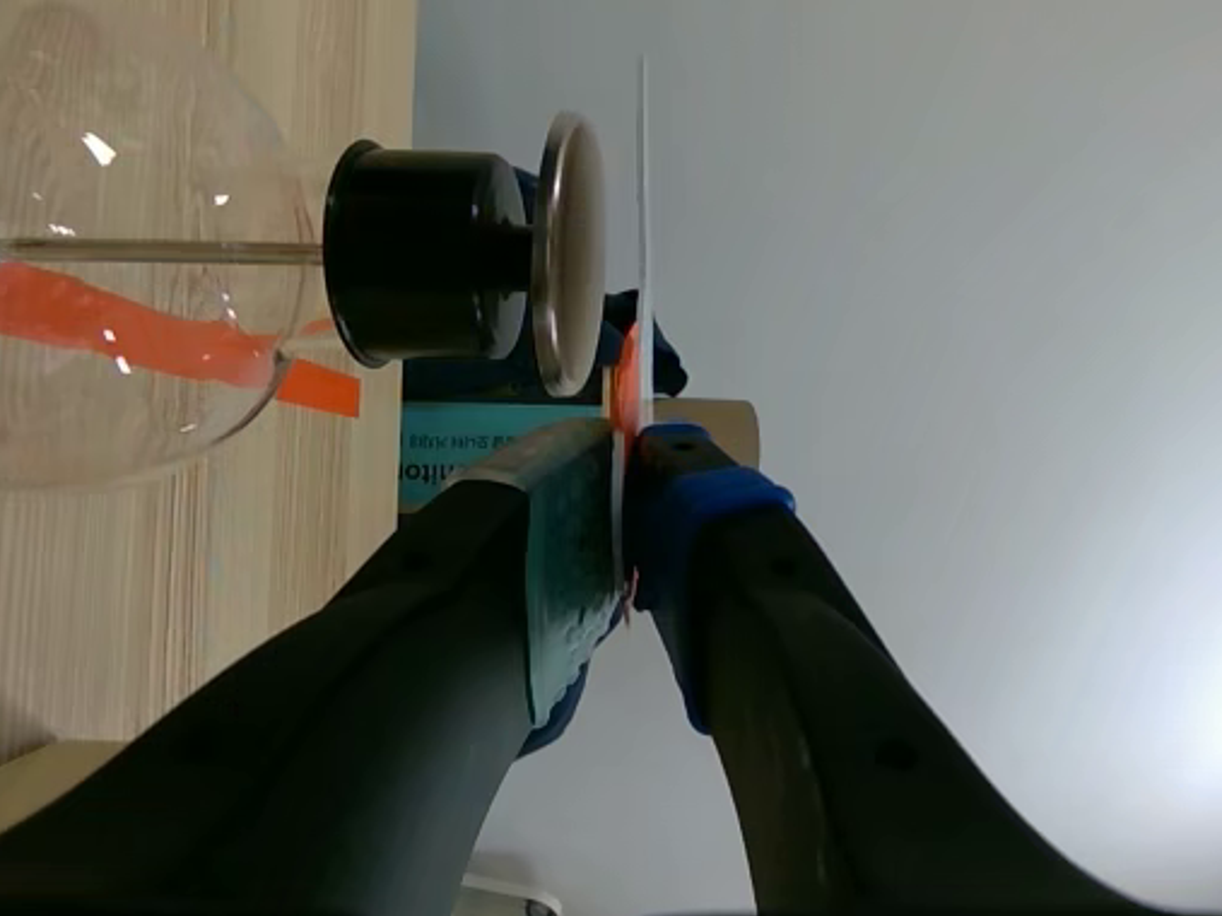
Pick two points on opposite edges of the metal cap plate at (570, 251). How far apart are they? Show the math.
True span: about 4.6 cm
Opposite edges: (567, 114), (567, 396)
Span in the image = 396 - 114 = 282 px
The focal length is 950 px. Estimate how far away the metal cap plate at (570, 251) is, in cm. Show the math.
Depth = focal length * true span / span in the image = 950 * 4.6 / 282 = 15.5 cm
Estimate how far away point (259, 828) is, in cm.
5.8
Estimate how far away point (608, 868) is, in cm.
209.4
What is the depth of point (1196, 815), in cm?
182.3
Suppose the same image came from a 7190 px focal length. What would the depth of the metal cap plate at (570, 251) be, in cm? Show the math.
Depth = focal length * true span / span in the image = 7190 * 4.6 / 282 = 117.3 cm
